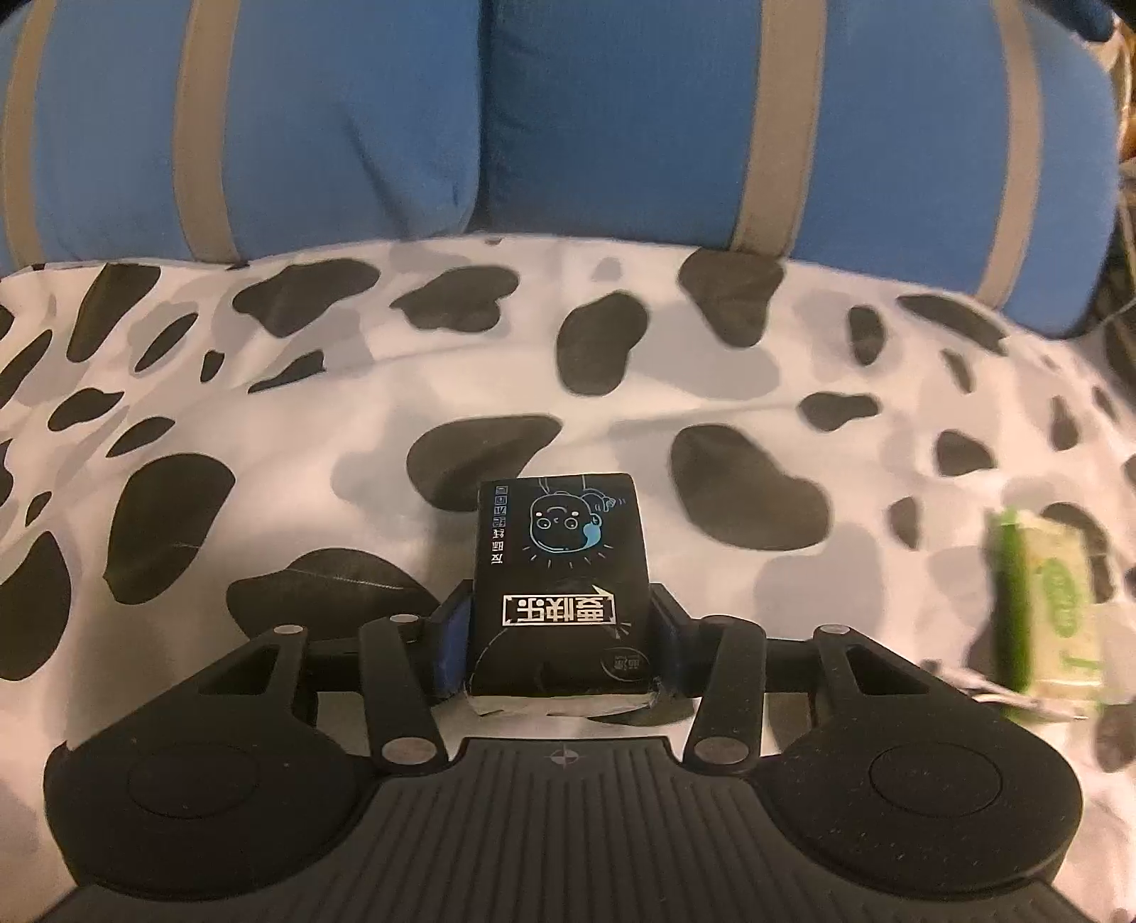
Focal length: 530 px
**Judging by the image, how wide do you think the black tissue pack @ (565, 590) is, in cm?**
about 4.4 centimetres

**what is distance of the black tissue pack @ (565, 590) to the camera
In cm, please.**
about 12.9 centimetres

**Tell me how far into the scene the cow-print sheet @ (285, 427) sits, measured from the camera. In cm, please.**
about 19.6 centimetres

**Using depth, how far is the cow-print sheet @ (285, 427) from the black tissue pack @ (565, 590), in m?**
about 0.142 metres

